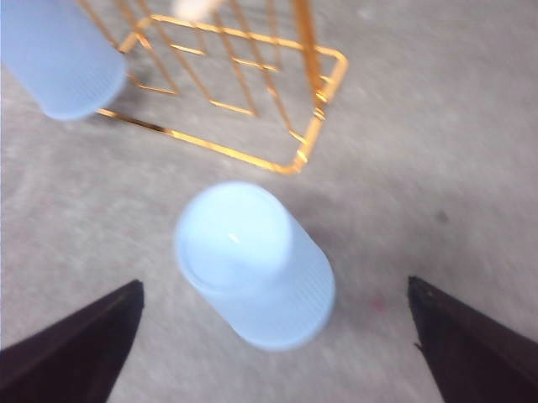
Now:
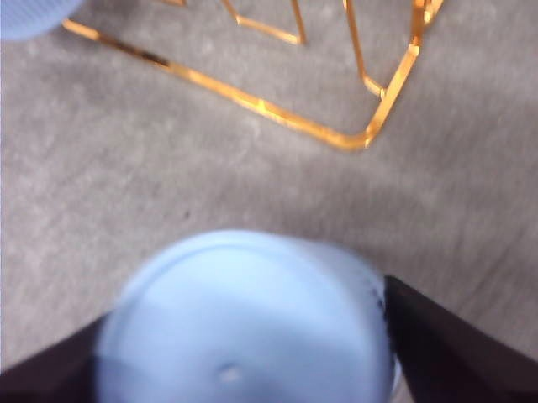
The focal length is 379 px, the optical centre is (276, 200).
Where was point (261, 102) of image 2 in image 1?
[229, 150]
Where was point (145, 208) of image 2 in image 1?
[157, 221]
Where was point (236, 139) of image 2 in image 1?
[216, 174]
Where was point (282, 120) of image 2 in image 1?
[243, 160]
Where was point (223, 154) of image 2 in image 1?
[208, 183]
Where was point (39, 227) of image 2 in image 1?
[80, 242]
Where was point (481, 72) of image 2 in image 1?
[357, 126]
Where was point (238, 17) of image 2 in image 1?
[212, 101]
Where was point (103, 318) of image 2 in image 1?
on the gripper
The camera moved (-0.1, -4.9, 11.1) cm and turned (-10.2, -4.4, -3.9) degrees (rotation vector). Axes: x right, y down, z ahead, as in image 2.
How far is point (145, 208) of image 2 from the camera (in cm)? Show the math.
In image 1: (157, 221)
Lens distortion: small
Corrected for the turn = (157, 221) rotated by (10.2, 4.4, 3.9) degrees = (189, 146)
Parallax in y = 146 - 208 = -62 px
Pixels from centre = 146 - 200 = -54 px
Depth = (focal length * move down - pixels from centre * move ahead) / parallax = (379 * (-4.9) - (-54) * 11.1) / (-62) = (-1857.1 - (-599.4)) / (-62) = -1257.7 / (-62) = 20.3 cm
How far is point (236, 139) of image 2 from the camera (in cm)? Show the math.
In image 1: (216, 174)
Lens distortion: small
Corrected for the turn = (216, 174) rotated by (10.2, 4.4, 3.9) degrees = (249, 102)
Parallax in y = 102 - 139 = -37 px
Pixels from centre = 102 - 200 = -98 px
Depth = (focal length * move down - pixels from centre * move ahead) / parallax = (379 * (-4.9) - (-98) * 11.1) / (-37) = (-1857.1 - (-1087.8)) / (-37) = -769.3 / (-37) = 20.8 cm
